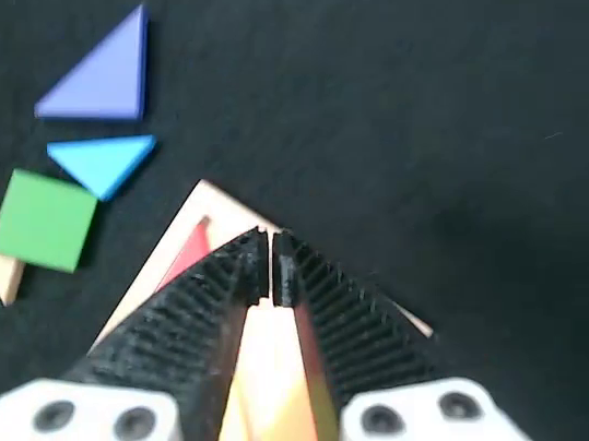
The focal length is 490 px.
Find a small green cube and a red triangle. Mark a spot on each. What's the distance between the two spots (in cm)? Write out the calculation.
Small green cube: pixel (45, 214), depth ≈ 22.5 cm
Red triangle: pixel (196, 247), depth ≈ 23.4 cm
Difference across the image ≈ 6.8 cm
Depth difference = 23.4 - 22.5 = 0.9 cm
Total distance = √(difference across the image² + depth difference²) = √(6.8² + 0.9²) = 6.9 cm
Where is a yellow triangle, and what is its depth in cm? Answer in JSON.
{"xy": [4, 271], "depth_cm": 22.7}
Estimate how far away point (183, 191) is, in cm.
24.1
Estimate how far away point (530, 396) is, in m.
0.226
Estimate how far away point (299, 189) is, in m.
0.238
